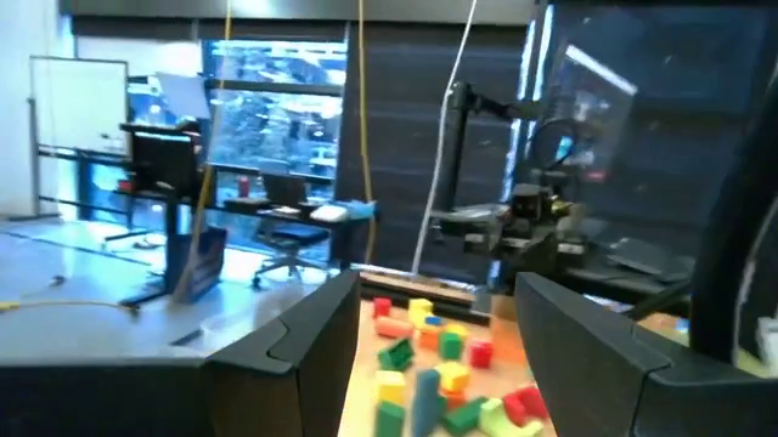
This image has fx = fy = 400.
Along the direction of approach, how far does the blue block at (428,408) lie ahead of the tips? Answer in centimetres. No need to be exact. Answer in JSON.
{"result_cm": 23}

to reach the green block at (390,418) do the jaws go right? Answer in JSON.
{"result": false}

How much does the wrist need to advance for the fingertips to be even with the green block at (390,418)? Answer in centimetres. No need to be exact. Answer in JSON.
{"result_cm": 17}

